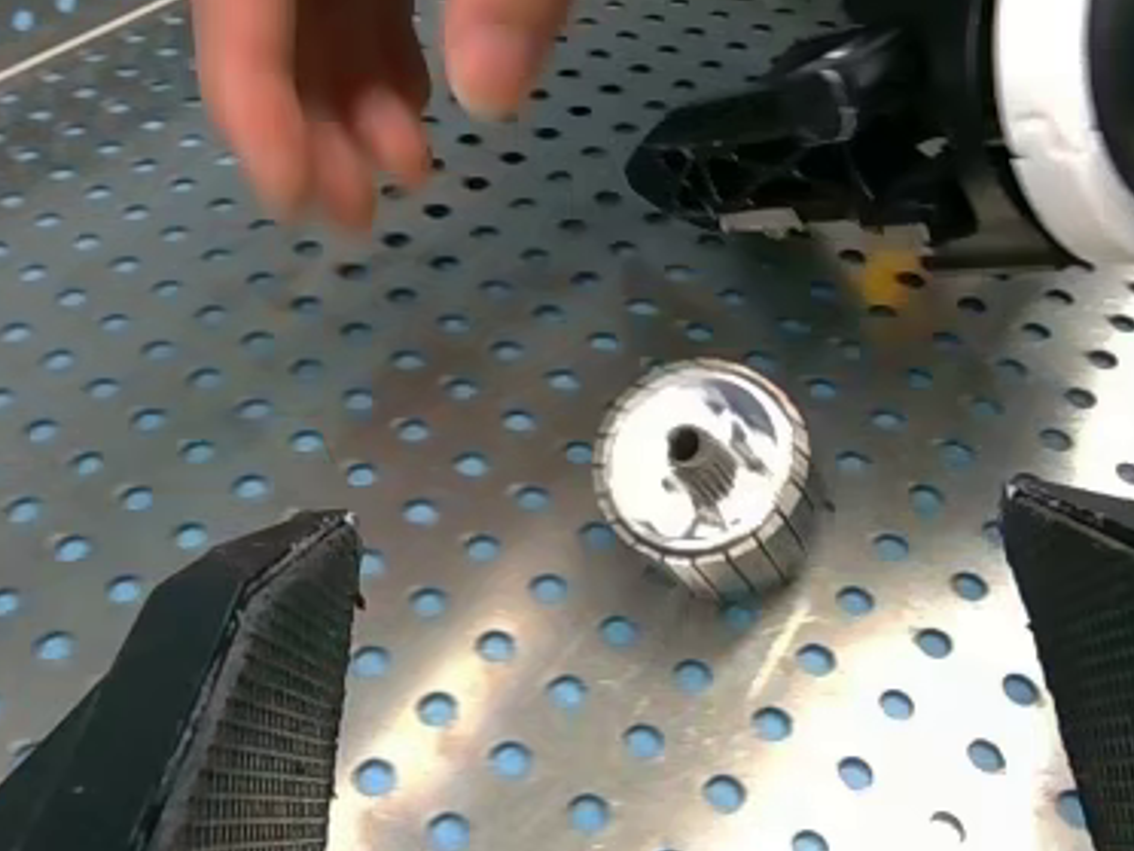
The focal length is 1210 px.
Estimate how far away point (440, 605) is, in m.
0.219
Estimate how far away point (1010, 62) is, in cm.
19.2
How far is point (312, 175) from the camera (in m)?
0.234
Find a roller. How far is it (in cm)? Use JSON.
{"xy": [708, 480], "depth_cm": 21.6}
